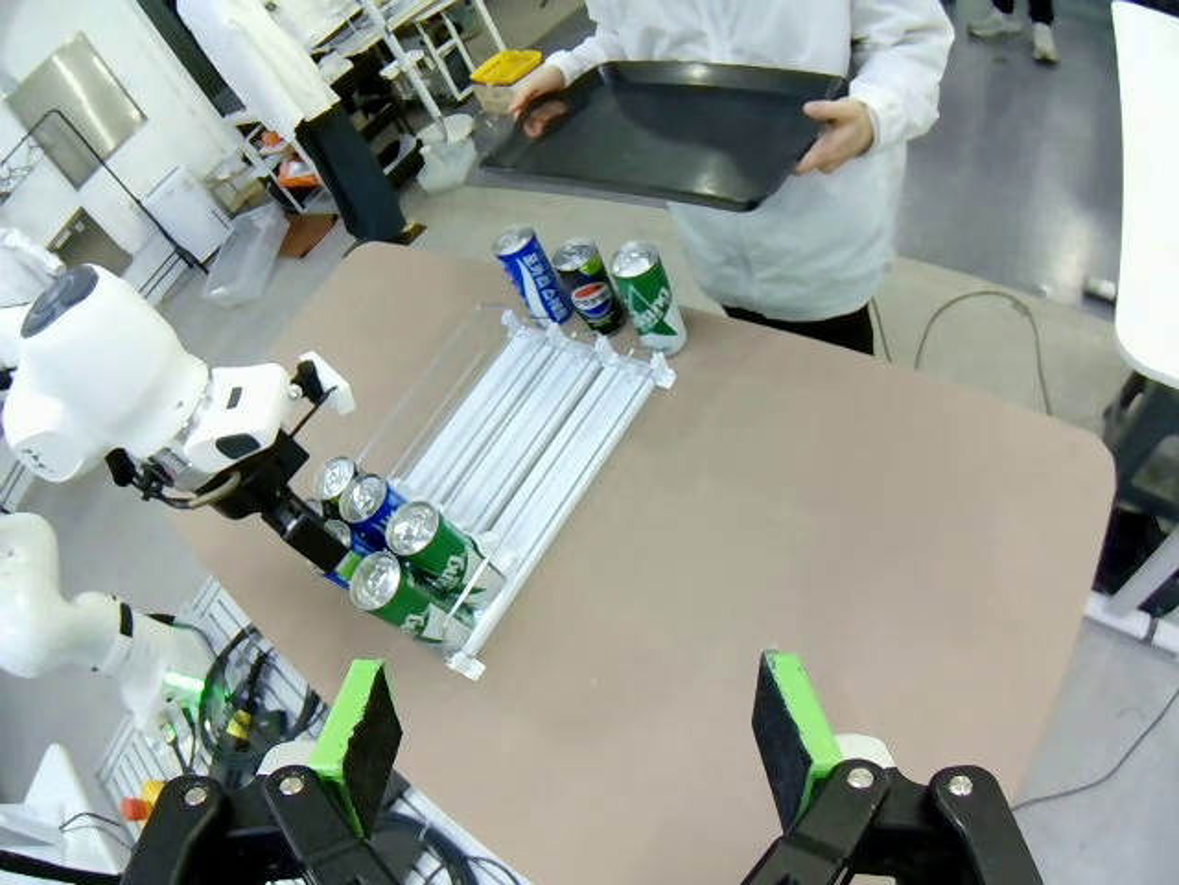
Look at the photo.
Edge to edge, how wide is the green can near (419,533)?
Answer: 4.9 cm
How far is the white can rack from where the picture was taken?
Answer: 76.5 cm
